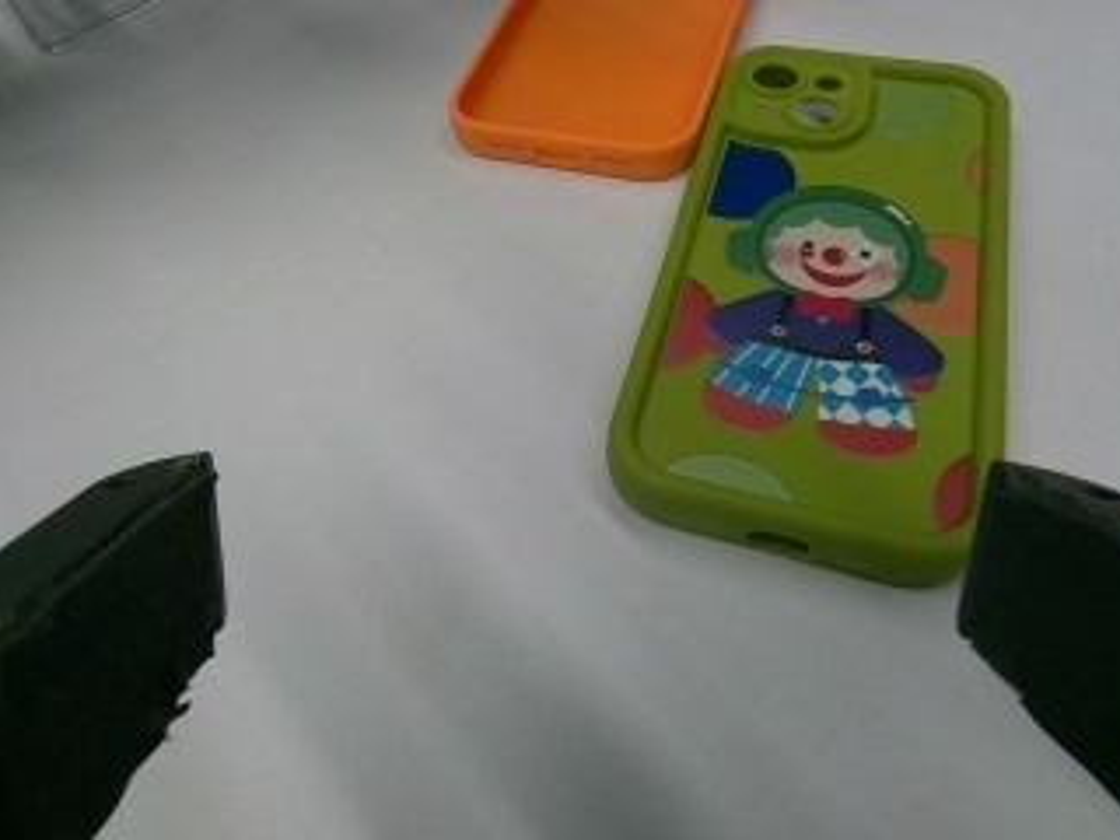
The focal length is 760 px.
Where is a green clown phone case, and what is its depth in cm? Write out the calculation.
Position in the image: (806, 435)
Edge pixels: (667, 256), (1002, 345)
Size in pixels = sqrt((1002 - 667)**2 + (345 - 256)**2) = 347 px
Actual size ~ 7.4 cm
Distance = focal length * actual size / size in pixels = 760 * 7.4 / 347 = 16.2 cm
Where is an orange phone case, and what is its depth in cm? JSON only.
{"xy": [589, 78], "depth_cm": 23.9}
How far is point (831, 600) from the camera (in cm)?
14.6
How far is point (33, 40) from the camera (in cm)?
29.7
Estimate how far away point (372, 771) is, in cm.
14.0
